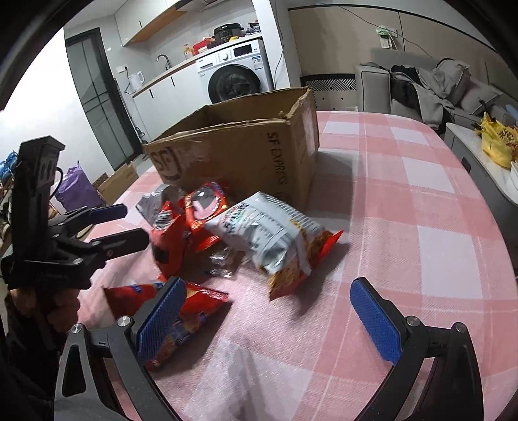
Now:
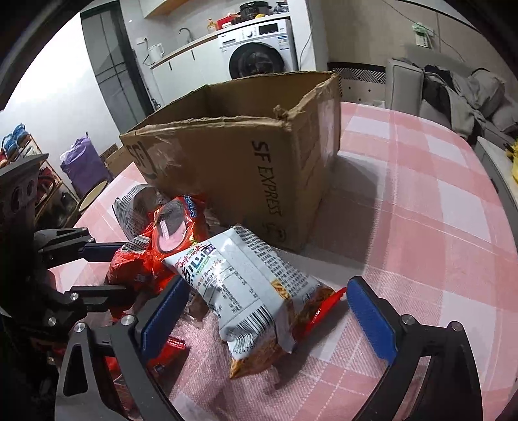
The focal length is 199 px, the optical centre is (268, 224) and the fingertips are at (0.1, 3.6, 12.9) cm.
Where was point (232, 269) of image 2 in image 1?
[263, 213]
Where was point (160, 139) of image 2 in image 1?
[193, 141]
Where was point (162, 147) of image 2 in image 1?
[193, 148]
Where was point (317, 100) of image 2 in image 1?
[301, 109]
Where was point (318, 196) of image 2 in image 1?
[308, 177]
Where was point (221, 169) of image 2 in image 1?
[244, 155]
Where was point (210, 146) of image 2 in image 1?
[237, 140]
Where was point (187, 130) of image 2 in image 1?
[219, 131]
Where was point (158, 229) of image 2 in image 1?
[192, 207]
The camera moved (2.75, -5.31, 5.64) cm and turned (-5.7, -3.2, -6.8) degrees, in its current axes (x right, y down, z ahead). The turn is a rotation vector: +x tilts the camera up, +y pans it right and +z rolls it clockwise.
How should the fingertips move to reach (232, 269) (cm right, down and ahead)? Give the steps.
Match in image 1: (263, 213)
Lens distortion: small
With the camera's turn undone = (263, 213) rotated by (5.7, 3.2, 6.8) degrees = (277, 193)
Shift in y = 193 - 269 = -76 px
Pixels from centre = 193 - 224 = -31 px
Depth = (focal length × move down - pixels from centre × move ahead) / shift = (199 × (-5.31) - (-31) × 5.64) / (-76) = (-1056.69 - (-174.84)) / (-76) = -881.85 / (-76) = 11.6 cm
Right of the camera = (x - centre x) × depth / focal length = (232 - 268) × 11.6 / 199 = -2.1 cm
Down from the camera = (y - centre y) × depth / focal length = (269 - 224) × 11.6 / 199 = 2.6 cm
Offset = (right, down, depth) - fingertips = (-2.1, 2.6, 11.6) - (0.1, 3.6, 12.9) = (-2.2, -1.0, -1.3) cm
Between the fingers? maybe
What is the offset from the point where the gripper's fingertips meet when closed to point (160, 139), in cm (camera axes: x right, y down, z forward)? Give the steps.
Match in image 1: (193, 141)
Lens distortion: too large to triangulate
Estimated depth ≈ 13.7 cm
Right of the camera ≈ -9.0 cm
Down from the camera ≈ -7.1 cm
Offset = (right, down, depth) - fingertips = (-9.0, -7.1, 13.7) - (0.1, 3.6, 12.9) = (-9.1, -10.7, 0.8) cm
Between the fingers? no
